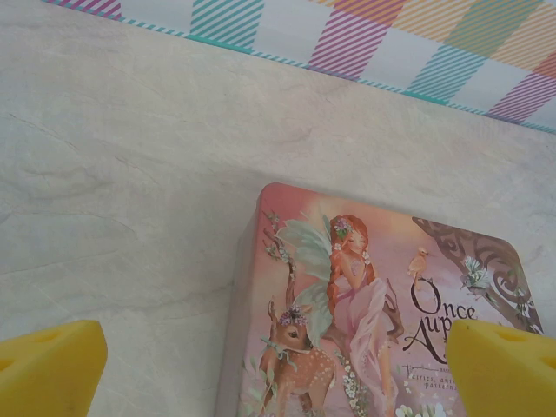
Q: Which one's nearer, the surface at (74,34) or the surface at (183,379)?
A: surface at (183,379)
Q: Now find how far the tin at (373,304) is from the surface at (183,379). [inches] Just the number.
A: 5.9
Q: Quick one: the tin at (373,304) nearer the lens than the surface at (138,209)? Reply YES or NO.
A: YES.
